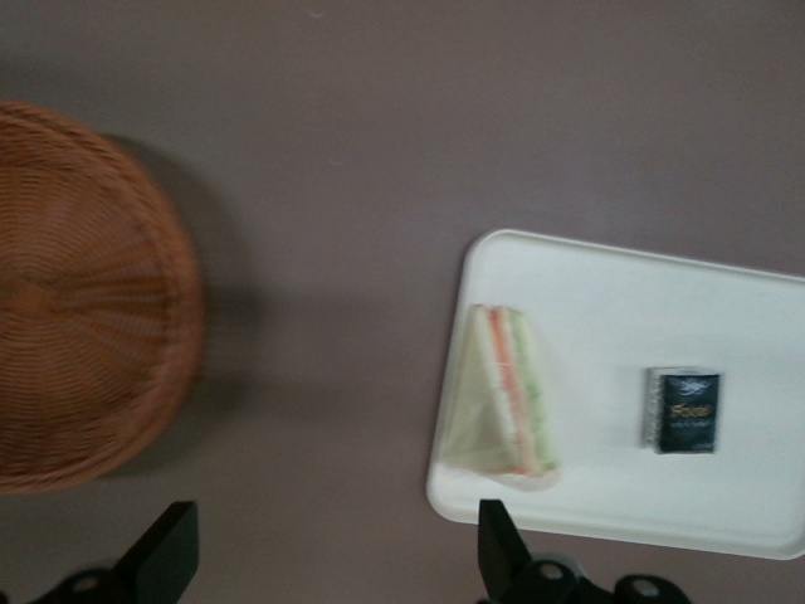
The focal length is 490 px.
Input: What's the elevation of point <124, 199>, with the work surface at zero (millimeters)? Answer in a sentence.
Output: Its height is 18 mm.
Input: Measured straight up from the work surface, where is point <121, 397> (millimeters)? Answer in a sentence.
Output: It's 17 mm up.
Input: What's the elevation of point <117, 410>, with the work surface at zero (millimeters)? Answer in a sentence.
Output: It's 18 mm up.
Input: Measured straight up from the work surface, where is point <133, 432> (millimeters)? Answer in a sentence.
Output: It's 48 mm up.
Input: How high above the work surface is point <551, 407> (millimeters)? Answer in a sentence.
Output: Its height is 0 mm.
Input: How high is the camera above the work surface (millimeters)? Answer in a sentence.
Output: It's 426 mm up.
